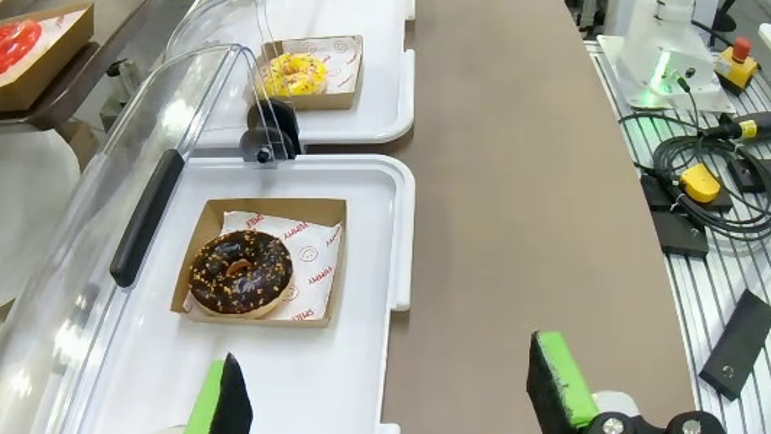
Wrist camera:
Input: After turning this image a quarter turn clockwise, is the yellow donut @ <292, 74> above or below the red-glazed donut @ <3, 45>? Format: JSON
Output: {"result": "below"}
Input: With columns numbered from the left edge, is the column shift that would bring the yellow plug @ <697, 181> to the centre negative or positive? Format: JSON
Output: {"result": "negative"}
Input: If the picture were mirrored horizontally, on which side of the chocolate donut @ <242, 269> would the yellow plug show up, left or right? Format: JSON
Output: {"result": "left"}
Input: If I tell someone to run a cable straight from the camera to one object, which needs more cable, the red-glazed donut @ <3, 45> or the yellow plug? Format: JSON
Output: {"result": "the yellow plug"}
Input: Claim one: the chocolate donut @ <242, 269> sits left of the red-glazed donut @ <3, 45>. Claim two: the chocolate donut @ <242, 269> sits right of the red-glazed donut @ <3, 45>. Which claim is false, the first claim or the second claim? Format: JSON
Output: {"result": "the first claim"}
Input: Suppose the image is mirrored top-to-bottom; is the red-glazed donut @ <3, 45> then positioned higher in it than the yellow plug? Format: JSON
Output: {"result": "no"}
